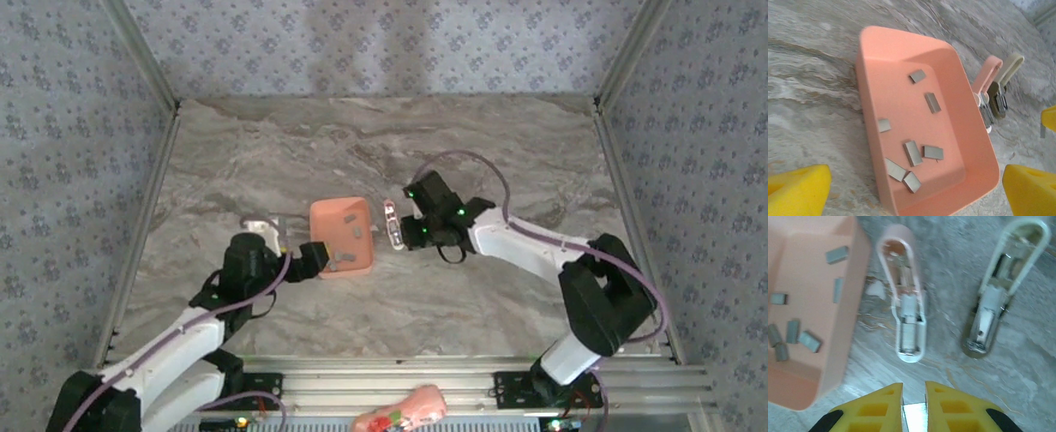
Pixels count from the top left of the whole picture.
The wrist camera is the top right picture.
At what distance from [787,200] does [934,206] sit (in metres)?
0.13

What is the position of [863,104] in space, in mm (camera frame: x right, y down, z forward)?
(-49, -3, 171)

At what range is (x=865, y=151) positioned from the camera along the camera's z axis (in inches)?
6.60

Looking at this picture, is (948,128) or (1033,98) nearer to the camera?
(948,128)

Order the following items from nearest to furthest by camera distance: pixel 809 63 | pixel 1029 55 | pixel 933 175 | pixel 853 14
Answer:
pixel 809 63, pixel 933 175, pixel 853 14, pixel 1029 55

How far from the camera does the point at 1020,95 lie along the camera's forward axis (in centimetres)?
38.9

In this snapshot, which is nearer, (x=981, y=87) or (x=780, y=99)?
(x=780, y=99)

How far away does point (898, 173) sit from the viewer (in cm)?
17.0

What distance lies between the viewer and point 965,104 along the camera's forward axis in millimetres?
222

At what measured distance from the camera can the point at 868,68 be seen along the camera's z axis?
200 millimetres

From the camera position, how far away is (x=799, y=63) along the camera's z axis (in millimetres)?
165

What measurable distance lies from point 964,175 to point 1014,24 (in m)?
0.55

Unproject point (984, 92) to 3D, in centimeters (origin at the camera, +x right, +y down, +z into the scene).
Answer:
(10.6, -2.4, 26.7)

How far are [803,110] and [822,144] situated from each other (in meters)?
0.03

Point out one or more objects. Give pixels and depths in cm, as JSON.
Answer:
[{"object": "salmon-pink tray", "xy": [872, 67], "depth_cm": 20.4}]

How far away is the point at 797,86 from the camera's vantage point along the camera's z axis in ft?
0.51

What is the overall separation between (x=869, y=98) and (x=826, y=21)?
12.1 cm

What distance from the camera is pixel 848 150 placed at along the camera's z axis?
160 millimetres
